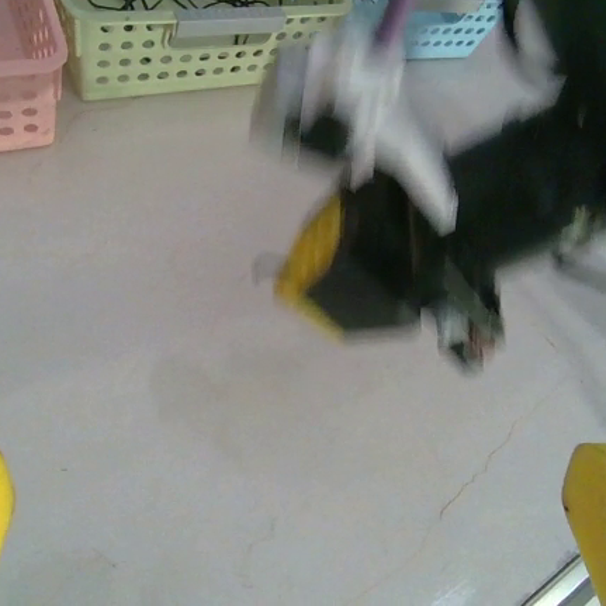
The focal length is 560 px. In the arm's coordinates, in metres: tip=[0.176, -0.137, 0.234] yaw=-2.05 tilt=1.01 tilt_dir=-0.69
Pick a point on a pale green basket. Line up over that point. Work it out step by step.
Pale green basket: at (128, 54)
Spot straight below the gripper: (148, 550)
Error right in the picture: about -0.051 m
Error up in the picture: about 0.289 m
Picture right, in the arm's axes = (cos(yaw), sin(yaw)) = (cos(-2.05), sin(-2.05)) = (-0.461, -0.887)
Picture up, in the arm's axes = (-sin(yaw), cos(yaw)) = (0.887, -0.461)
Move = error right * picture right + error up * picture up = -0.051 * (-0.461, -0.887) + 0.289 * (0.887, -0.461) = (0.280, -0.088) m
Goal = tip + move = (0.176, -0.137) + (0.280, -0.088) = (0.456, -0.225) m
Distance to move = sqrt(0.280^2 + (-0.088)^2) = 0.294 m
Lined up before moving (within 0.02 m)? 0.294 >= 0.02, so no
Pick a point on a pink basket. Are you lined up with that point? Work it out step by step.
Pink basket: at (3, 92)
Spot straight below the gripper: (148, 550)
Error right in the picture: about -0.112 m
Error up in the picture: about 0.224 m
Picture right, in the arm's axes = (cos(yaw), sin(yaw)) = (cos(-2.05), sin(-2.05)) = (-0.461, -0.887)
Picture up, in the arm's axes = (-sin(yaw), cos(yaw)) = (0.887, -0.461)
Move = error right * picture right + error up * picture up = -0.112 * (-0.461, -0.887) + 0.224 * (0.887, -0.461) = (0.250, -0.004) m
Goal = tip + move = (0.176, -0.137) + (0.250, -0.004) = (0.426, -0.141) m
Distance to move = sqrt(0.250^2 + (-0.004)^2) = 0.250 m
Lined up (within 0.02 m)? 0.250 >= 0.02, so no
